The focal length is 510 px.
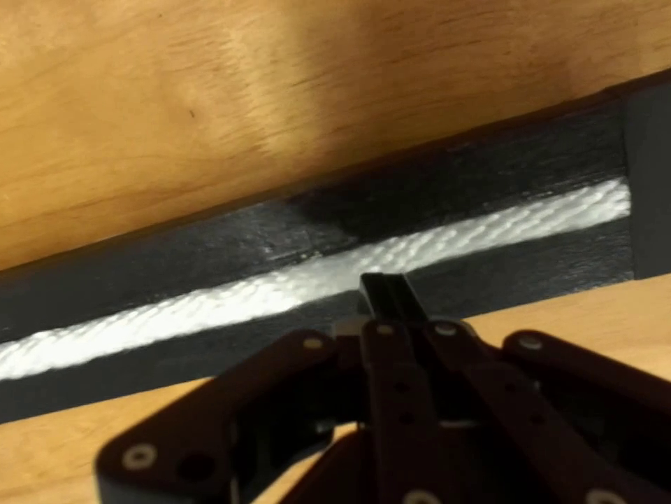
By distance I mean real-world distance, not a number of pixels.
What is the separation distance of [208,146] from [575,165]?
0.481 feet

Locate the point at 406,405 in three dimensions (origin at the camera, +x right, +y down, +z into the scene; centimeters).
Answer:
(1.3, 2.8, 9.3)

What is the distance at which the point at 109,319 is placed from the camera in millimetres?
198

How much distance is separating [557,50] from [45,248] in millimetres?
251

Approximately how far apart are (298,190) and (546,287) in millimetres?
96

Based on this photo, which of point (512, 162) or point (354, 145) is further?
point (354, 145)

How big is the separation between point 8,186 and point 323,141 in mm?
154

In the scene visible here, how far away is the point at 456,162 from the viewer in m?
0.17

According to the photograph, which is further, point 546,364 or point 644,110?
point 644,110

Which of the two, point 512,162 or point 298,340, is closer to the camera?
point 298,340

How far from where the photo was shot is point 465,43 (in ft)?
0.69

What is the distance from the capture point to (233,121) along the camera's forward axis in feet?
0.73

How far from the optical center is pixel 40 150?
0.23 meters

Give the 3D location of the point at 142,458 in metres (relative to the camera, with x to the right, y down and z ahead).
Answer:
(-0.032, 0.034, 0.082)

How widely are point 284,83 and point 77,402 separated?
0.543 feet

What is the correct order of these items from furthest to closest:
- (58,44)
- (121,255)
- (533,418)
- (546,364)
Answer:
(58,44)
(121,255)
(546,364)
(533,418)

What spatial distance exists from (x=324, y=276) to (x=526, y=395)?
0.329 ft

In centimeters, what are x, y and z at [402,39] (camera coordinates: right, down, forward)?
(2.6, -8.5, 20.9)

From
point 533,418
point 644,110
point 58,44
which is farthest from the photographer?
point 58,44

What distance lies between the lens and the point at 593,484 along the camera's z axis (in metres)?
0.07

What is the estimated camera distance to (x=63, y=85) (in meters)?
0.22

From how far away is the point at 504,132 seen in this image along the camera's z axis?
0.17m

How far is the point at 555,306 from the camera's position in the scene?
0.26 metres
